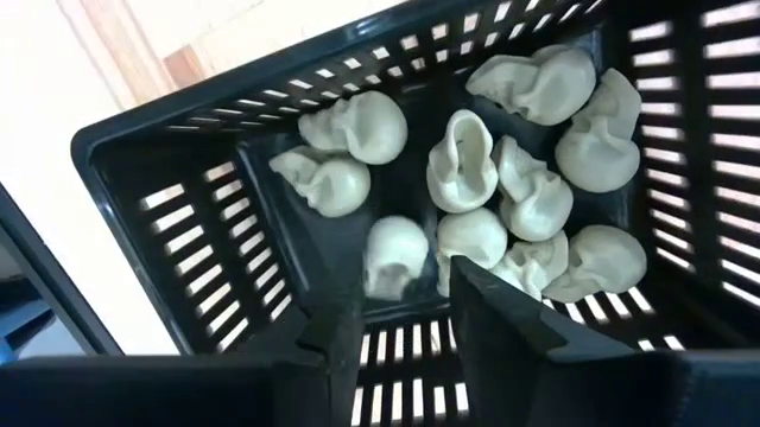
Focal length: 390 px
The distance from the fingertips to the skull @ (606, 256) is 6.6cm.
